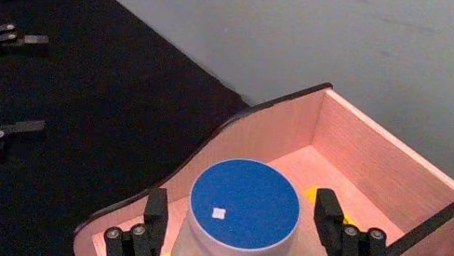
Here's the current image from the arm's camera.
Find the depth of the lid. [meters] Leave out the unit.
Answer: 0.144
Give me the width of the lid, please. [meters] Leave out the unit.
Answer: 0.042
